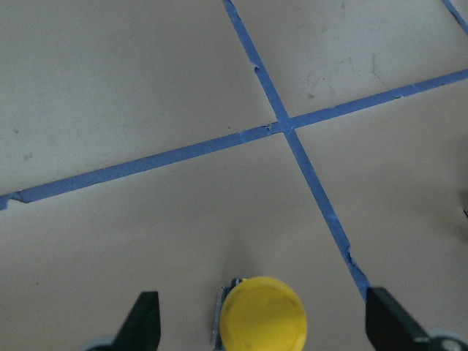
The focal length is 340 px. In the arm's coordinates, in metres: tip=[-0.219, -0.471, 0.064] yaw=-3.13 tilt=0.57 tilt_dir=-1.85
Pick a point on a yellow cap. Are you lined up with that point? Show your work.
Yellow cap: at (264, 318)
Going straight down, the gripper lands at: (253, 300)
Offset right in the picture ≈ 0.005 m
Offset up in the picture ≈ -0.008 m
Picture right, in the arm's axes = (cos(yaw), sin(yaw)) = (cos(-3.13), sin(-3.13)) = (-1.000, -0.012)
Picture up, in the arm's axes = (-sin(yaw), cos(yaw)) = (0.012, -1.000)
Move = offset right × picture right + offset up × picture up = 0.005 × (-1.000, -0.012) + (-0.008) × (0.012, -1.000) = (-0.005, 0.008) m
Goal = tip + move = (-0.219, -0.471) + (-0.005, 0.008) = (-0.224, -0.463) m
Length of the move = √((-0.005)² + 0.008²) = 0.009 m
Lined up (within 0.02 m)? 0.009 < 0.02, so yes
